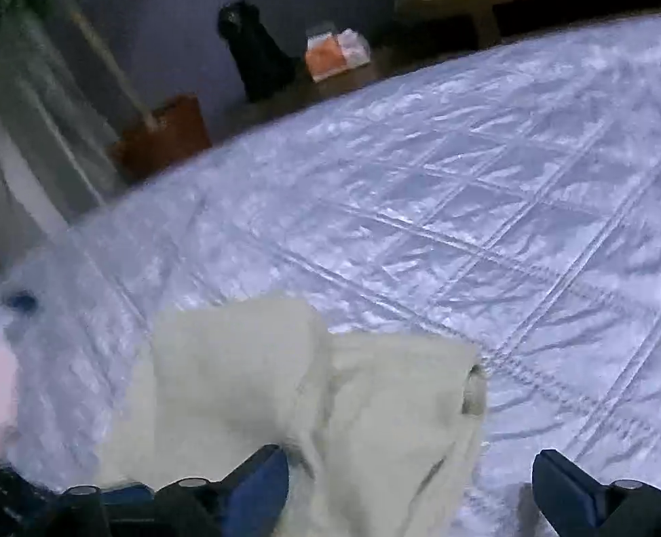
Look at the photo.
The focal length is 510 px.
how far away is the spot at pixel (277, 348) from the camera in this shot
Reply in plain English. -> The spot at pixel (277, 348) has a depth from the camera of 7.0 in.
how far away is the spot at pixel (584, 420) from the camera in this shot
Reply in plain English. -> The spot at pixel (584, 420) has a depth from the camera of 6.2 in.
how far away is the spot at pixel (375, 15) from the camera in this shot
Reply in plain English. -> The spot at pixel (375, 15) has a depth from the camera of 48.8 in.
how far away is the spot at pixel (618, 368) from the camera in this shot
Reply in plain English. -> The spot at pixel (618, 368) has a depth from the camera of 6.5 in.
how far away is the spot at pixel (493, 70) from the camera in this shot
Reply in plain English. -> The spot at pixel (493, 70) has a depth from the camera of 16.3 in.
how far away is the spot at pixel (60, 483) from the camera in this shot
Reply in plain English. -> The spot at pixel (60, 483) has a depth from the camera of 10.3 in.
